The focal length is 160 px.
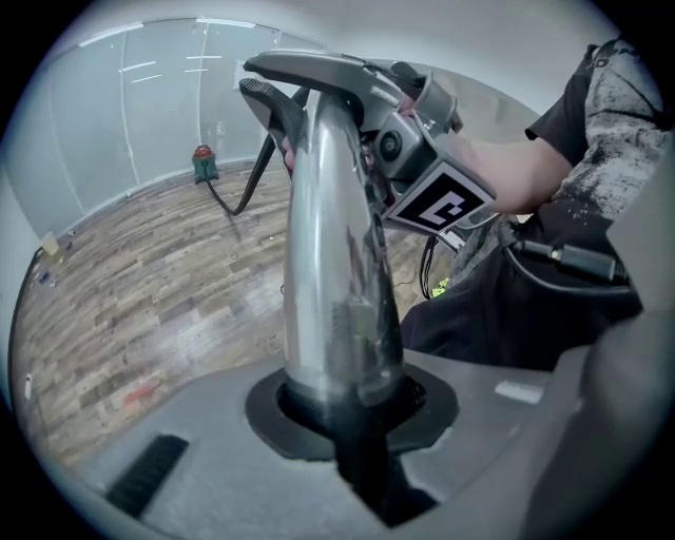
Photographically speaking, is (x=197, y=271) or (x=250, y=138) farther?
(x=250, y=138)

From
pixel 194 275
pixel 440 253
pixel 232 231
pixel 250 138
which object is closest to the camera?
pixel 194 275

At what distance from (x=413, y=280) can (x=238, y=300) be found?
1426 millimetres

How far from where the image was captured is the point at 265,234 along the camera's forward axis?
50.35 inches

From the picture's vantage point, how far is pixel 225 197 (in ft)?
4.894

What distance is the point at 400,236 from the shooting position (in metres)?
1.836

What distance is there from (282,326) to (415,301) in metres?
1.047

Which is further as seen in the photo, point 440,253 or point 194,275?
point 440,253

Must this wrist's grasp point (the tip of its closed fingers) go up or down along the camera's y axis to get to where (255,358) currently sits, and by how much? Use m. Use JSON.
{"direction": "down", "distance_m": 0.416}

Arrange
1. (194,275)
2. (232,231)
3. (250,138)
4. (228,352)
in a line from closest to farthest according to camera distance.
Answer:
1. (228,352)
2. (194,275)
3. (232,231)
4. (250,138)

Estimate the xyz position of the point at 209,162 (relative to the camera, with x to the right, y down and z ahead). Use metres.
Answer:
(-1.757, -1.393, 1.512)

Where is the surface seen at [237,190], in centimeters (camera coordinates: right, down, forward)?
(-127.6, -95.2, 163.7)

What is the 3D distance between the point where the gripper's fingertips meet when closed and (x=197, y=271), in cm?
127.1

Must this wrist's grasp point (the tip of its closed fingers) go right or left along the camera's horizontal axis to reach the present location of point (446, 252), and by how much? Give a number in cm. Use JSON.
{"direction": "right", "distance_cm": 143.0}

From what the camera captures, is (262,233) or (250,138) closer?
(262,233)

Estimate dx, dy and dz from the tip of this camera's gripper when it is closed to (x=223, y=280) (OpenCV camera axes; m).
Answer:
(-0.797, 0.029, 0.803)

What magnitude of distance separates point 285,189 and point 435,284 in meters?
2.100

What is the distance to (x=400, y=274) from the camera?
141.8cm

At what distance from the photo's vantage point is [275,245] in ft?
4.060

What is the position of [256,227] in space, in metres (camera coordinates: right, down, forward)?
(-0.764, -0.365, 1.309)

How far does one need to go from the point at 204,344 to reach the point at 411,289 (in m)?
1.538

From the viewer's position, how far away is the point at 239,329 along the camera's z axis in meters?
0.766

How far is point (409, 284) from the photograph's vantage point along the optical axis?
1.373 metres

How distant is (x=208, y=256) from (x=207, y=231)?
322 millimetres

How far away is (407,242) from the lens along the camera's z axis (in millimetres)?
1809

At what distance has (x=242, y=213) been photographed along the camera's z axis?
4.514ft

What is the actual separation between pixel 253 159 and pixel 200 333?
3.069 m
